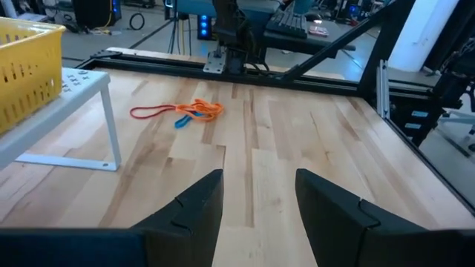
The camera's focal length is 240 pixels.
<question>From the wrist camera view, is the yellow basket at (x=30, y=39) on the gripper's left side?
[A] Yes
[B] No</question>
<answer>[A]</answer>
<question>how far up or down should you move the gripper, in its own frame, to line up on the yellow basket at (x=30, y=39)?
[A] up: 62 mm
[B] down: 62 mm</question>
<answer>[A]</answer>
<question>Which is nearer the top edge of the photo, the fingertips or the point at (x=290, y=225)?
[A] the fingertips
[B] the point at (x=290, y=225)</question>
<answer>[A]</answer>
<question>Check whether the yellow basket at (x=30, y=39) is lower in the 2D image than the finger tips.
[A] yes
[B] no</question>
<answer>[B]</answer>
